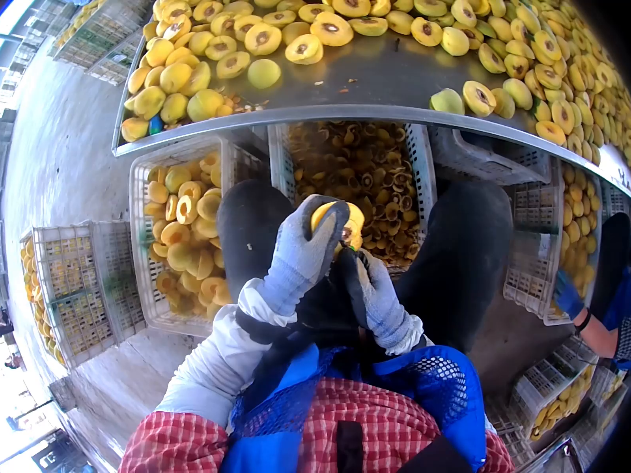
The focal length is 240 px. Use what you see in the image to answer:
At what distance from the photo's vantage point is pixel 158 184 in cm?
56.1

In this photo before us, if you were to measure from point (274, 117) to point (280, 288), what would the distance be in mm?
247

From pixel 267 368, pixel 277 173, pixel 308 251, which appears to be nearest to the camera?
pixel 308 251

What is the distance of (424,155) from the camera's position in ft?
1.538

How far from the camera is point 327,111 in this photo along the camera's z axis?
0.311 metres

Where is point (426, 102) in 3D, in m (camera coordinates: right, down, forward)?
(0.205, -0.241, 0.354)

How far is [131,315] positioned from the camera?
0.744 metres

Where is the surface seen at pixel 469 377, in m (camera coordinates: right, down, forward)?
(0.161, 0.139, 0.178)

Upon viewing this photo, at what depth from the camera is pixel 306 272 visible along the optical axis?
249 millimetres

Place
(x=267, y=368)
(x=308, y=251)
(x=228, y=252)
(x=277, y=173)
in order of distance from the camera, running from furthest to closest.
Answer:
1. (x=277, y=173)
2. (x=228, y=252)
3. (x=267, y=368)
4. (x=308, y=251)

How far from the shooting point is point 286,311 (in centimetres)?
25.8

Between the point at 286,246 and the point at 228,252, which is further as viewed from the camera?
the point at 228,252

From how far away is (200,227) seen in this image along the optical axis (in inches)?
20.90

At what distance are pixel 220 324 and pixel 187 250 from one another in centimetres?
36.8

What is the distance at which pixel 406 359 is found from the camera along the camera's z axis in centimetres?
24.7

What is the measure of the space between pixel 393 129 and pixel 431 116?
12.12 inches

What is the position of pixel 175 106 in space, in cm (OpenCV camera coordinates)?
(-25.7, -25.2, 35.4)

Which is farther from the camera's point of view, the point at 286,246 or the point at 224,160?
the point at 224,160

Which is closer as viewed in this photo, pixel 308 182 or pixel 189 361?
pixel 189 361

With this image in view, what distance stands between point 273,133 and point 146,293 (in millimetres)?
590

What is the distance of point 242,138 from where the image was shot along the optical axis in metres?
0.551

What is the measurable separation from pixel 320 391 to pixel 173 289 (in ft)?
2.019

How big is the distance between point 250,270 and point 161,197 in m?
0.401
